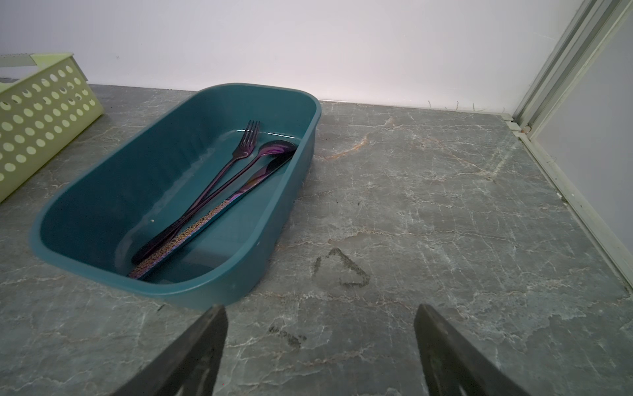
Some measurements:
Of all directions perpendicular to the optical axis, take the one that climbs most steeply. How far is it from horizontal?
roughly 42°
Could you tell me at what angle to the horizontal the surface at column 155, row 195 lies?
roughly 83°
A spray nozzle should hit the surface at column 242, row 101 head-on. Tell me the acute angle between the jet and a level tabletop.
roughly 13°
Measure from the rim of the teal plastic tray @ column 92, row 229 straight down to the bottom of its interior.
roughly 6 cm
